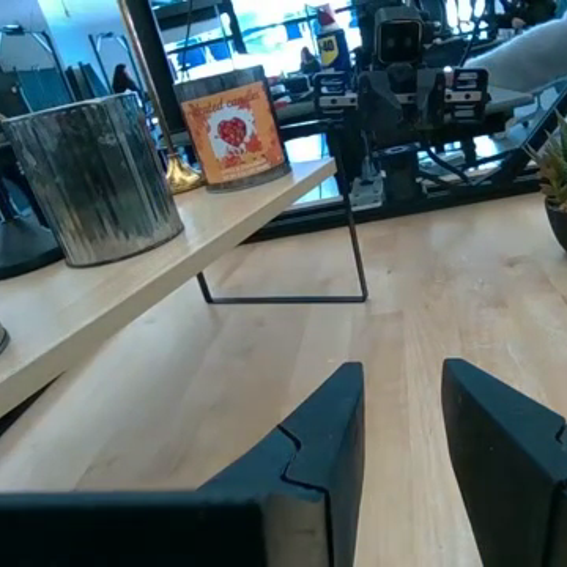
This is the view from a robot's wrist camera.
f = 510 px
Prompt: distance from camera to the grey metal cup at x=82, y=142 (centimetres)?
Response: 27.1cm.

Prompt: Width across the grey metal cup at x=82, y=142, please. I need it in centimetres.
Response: 7.1cm.

